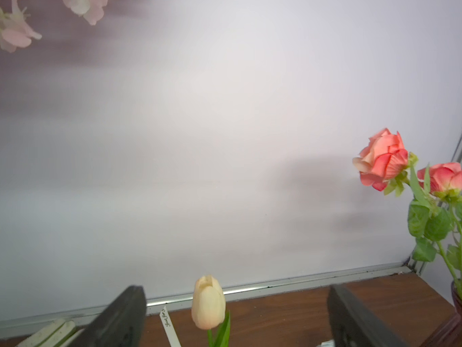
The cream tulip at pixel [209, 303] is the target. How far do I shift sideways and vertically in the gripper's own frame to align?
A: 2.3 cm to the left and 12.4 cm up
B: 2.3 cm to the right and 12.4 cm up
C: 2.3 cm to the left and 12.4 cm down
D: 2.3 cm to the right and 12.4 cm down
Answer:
C
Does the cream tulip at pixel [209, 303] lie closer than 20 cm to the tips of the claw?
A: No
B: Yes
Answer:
B
